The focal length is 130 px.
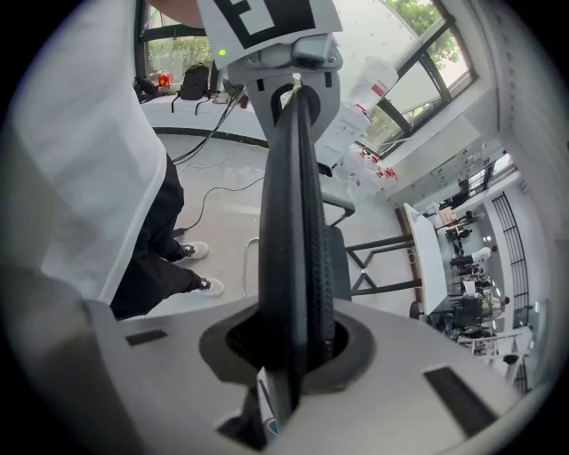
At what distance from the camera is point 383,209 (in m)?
2.034

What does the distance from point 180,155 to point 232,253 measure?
1111 mm

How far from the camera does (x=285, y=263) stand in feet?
0.218

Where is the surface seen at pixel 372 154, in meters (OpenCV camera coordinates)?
(1.413, -1.210, 1.897)

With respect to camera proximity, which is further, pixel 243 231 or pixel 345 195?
pixel 345 195

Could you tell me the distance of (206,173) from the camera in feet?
3.530

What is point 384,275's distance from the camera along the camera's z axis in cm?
146.4

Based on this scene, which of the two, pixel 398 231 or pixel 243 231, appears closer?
pixel 243 231

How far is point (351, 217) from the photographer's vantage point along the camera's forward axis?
1609 mm

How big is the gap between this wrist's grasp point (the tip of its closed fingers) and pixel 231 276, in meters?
0.927

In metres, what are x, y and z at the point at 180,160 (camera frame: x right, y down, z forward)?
(-1.057, -0.634, 1.014)

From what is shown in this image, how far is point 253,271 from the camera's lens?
94.4cm

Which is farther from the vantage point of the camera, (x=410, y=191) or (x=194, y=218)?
(x=410, y=191)

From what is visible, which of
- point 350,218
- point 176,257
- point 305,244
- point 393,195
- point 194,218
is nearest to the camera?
point 305,244

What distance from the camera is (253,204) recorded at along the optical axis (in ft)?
3.749

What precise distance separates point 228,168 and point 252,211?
1.714ft

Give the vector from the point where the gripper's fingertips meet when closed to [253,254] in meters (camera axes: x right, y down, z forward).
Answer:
(-0.266, 0.171, 0.884)

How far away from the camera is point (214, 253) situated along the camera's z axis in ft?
2.947

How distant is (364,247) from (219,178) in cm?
150.6

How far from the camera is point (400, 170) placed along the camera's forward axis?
5.358 ft

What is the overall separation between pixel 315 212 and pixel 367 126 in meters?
1.443

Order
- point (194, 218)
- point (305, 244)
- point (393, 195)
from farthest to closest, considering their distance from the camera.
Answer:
1. point (393, 195)
2. point (194, 218)
3. point (305, 244)

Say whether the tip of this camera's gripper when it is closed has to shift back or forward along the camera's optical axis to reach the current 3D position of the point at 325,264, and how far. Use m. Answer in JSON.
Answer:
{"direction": "back", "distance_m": 0.040}

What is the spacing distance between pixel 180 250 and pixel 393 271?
94.08 inches

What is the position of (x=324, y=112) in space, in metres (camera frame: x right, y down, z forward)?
(0.038, -0.120, 0.115)

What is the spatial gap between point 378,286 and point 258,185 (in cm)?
177.9

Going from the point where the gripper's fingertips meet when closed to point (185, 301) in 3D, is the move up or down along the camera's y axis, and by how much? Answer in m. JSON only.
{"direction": "down", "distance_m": 0.465}
